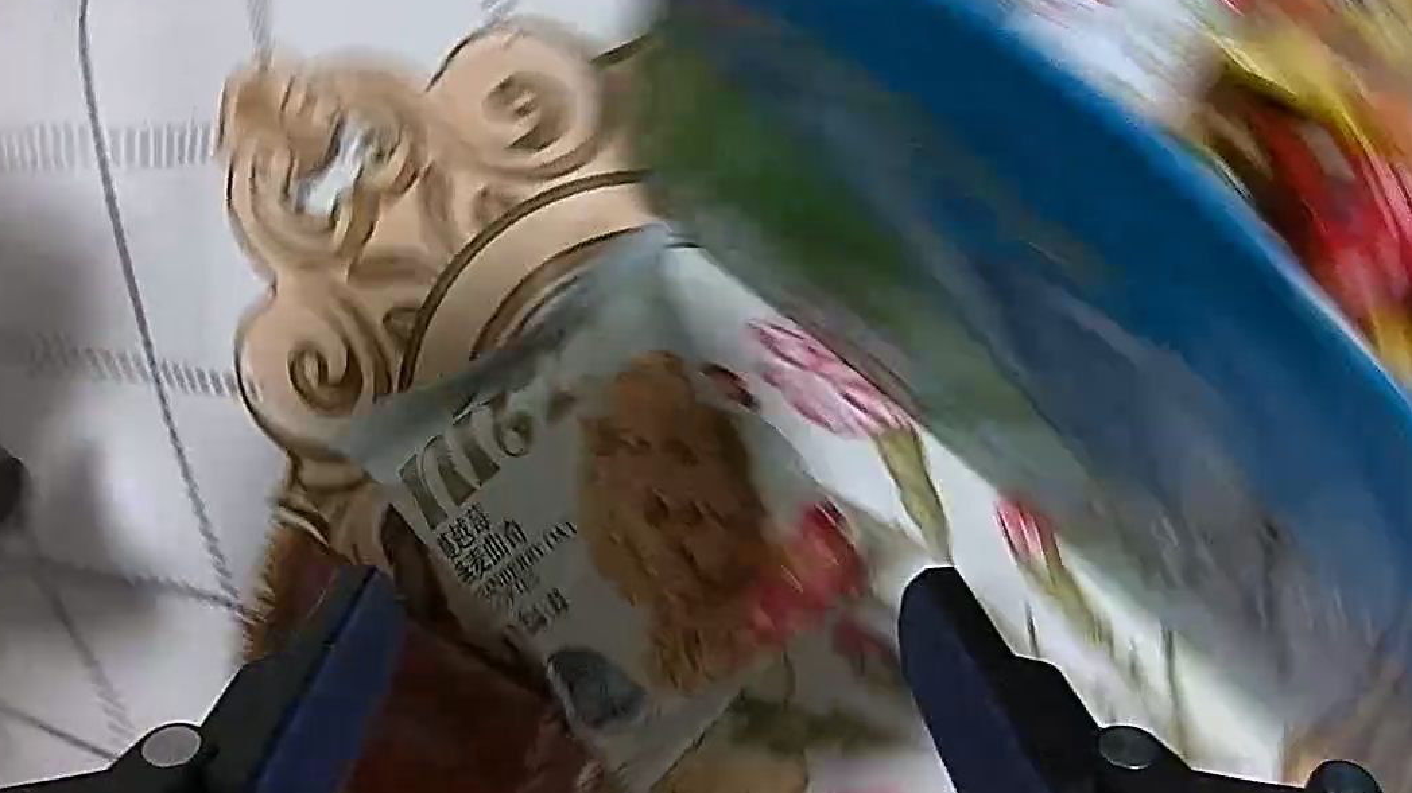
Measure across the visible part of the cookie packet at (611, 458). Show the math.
Real size ≈ 8.2 cm
Edge pixels: (523, 333), (760, 670)
Size in the image = √((760 − 523)² + (670 − 333)²) = 412 px
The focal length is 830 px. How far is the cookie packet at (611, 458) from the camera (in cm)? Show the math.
Depth = focal length × real size / size in the image = 830 × 8.2 / 412 = 16.5 cm
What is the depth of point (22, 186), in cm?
17.7
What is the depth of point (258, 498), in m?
0.169
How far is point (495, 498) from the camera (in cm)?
16.2
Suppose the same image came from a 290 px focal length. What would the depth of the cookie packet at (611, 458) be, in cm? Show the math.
Depth = focal length × real size / size in the image = 290 × 8.2 / 412 = 5.8 cm
